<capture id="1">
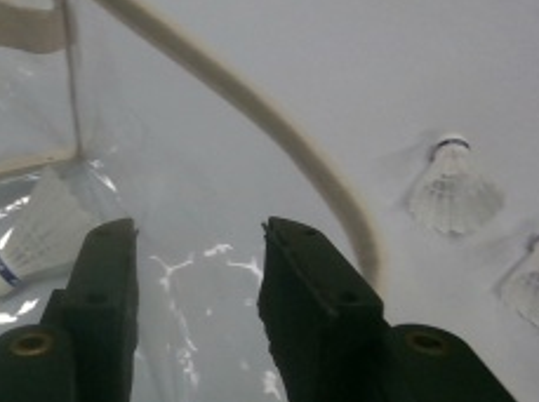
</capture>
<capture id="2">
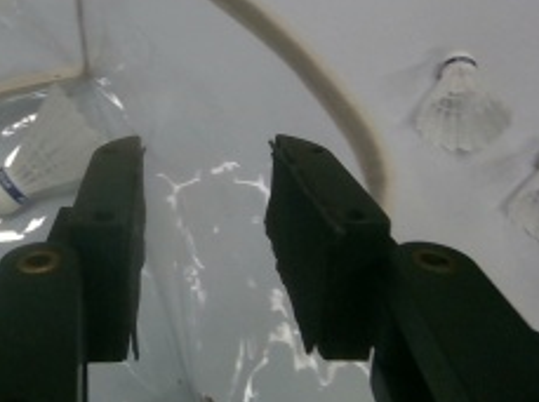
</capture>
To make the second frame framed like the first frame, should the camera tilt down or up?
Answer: up
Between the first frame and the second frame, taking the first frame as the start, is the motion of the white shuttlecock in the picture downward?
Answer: no
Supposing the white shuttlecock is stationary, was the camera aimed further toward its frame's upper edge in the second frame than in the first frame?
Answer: no
